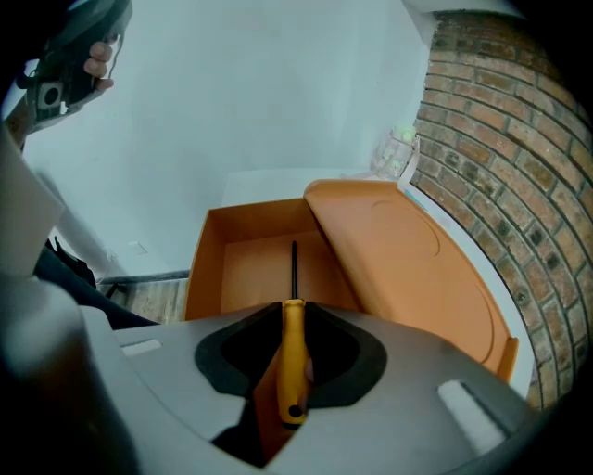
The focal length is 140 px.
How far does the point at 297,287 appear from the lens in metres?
0.146

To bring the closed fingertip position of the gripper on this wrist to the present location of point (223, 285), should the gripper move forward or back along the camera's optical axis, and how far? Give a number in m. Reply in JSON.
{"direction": "forward", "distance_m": 0.034}

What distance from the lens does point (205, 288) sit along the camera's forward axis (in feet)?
0.343

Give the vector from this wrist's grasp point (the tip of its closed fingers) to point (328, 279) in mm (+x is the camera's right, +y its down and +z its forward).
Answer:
(45, -1, 47)

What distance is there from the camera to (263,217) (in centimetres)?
16.3

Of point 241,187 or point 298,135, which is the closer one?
point 241,187

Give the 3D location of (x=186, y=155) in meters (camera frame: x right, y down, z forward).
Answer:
(-0.380, -0.277, 0.374)

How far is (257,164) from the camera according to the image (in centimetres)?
44.7

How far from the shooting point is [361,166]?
46.5 centimetres

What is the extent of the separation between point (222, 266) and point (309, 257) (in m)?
0.106

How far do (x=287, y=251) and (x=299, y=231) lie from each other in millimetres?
36

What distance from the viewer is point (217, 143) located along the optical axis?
14.74 inches

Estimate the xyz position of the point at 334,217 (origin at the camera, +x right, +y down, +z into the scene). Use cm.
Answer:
(3.7, -1.6, 12.8)

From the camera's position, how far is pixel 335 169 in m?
0.423

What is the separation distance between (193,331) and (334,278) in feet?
0.460

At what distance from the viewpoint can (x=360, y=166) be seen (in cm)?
46.5

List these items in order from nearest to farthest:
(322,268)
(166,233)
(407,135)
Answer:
(322,268)
(407,135)
(166,233)

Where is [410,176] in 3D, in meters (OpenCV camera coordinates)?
(0.373, -0.188, 0.358)

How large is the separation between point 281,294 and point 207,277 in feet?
0.246

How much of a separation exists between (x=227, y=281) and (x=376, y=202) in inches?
7.65

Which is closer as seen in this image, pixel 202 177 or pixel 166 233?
pixel 202 177

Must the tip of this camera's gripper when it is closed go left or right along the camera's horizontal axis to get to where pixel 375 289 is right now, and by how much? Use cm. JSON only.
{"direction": "right", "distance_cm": 6.1}

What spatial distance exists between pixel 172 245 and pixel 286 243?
852 millimetres

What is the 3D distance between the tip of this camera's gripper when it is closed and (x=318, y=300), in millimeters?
47

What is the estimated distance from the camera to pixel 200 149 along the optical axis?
1.232 ft

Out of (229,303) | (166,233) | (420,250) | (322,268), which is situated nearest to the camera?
(420,250)

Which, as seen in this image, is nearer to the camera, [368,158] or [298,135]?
[298,135]
